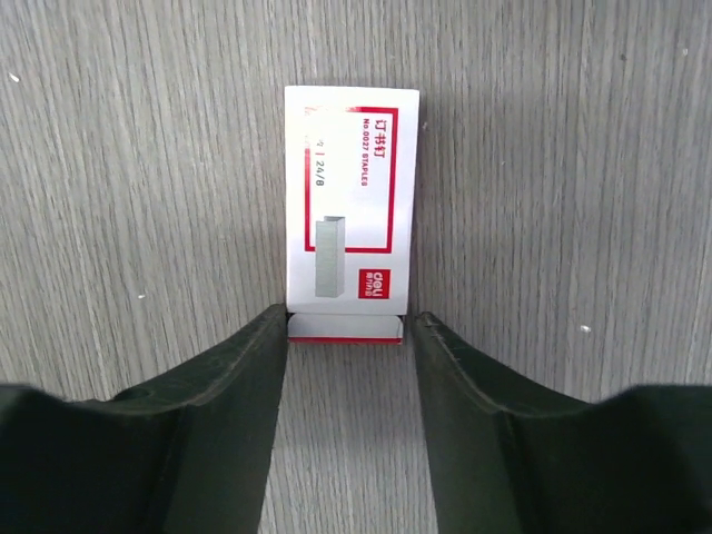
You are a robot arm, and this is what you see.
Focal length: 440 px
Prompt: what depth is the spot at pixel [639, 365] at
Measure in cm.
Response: 15.9

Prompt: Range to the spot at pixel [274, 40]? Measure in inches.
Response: 5.1

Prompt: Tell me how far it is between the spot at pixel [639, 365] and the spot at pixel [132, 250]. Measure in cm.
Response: 18.4

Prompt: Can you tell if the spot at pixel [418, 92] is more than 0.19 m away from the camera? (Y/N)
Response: N

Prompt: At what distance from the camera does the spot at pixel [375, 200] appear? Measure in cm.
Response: 12.9

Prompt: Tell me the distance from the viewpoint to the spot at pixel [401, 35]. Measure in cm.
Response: 13.0

